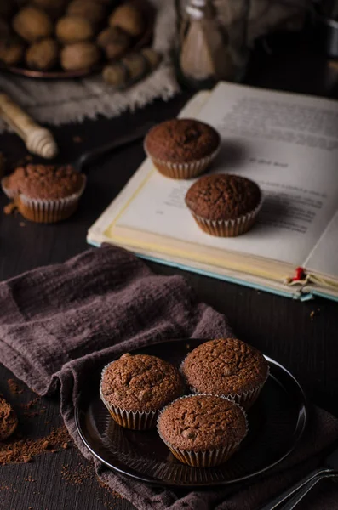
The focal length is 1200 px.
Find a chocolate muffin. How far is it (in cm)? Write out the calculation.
Location: (203, 429)
Endpoints: (157, 428), (246, 429)
Apparent size = √((246 − 157)² + (429 − 428)²) = 89 px
Real size ≈ 6.4 cm
Distance from the camera = focal length × real size / apparent size = 1200 × 6.4 / 89 = 86.3 cm
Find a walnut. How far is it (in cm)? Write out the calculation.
Location: (32, 24)
Endpoints: (14, 19), (52, 30)
Apparent size = √((52 − 14)² + (30 − 19)²) = 40 px
Real size ≈ 4.5 cm
Distance from the camera = focal length × real size / apparent size = 1200 × 4.5 / 40 = 135.0 cm
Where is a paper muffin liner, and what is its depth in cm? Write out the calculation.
Location: (207, 454)
Endpoints: (158, 434), (234, 452)
Apparent size = √((234 − 158)² + (452 − 434)²) = 78 px
Real size ≈ 5.6 cm
Distance from the camera = focal length × real size / apparent size = 1200 × 5.6 / 78 = 86.2 cm
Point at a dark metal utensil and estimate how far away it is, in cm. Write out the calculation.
Location: (111, 147)
Endpoints: (74, 167), (154, 123)
Apparent size = √((154 − 74)² + (167 − 123)²) = 91 px
Real size ≈ 9.7 cm
Distance from the camera = focal length × real size / apparent size = 1200 × 9.7 / 91 = 127.9 cm
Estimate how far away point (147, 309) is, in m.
1.030
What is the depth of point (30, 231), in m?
1.162
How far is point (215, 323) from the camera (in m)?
1.006
